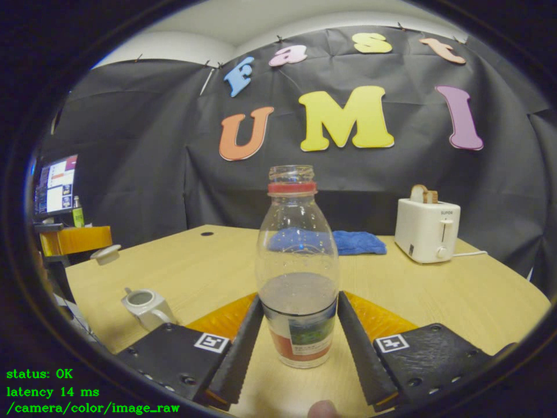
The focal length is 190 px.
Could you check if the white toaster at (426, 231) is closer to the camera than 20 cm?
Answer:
no
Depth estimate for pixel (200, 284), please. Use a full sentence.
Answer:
In this image, the depth of pixel (200, 284) is roughly 32.8 cm.
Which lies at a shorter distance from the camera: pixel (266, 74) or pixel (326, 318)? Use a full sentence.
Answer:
Looking at pixel (266, 74) and pixel (326, 318), the camera sits closer to pixel (326, 318).
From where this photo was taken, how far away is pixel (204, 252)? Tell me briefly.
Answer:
The picture puts pixel (204, 252) at a depth of 52.1 cm.
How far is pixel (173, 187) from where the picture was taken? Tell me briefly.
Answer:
The distance from the camera to pixel (173, 187) is 109.2 cm.
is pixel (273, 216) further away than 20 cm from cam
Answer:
no
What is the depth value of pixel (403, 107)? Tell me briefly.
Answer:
The z-distance from the camera to pixel (403, 107) is 47.5 cm.
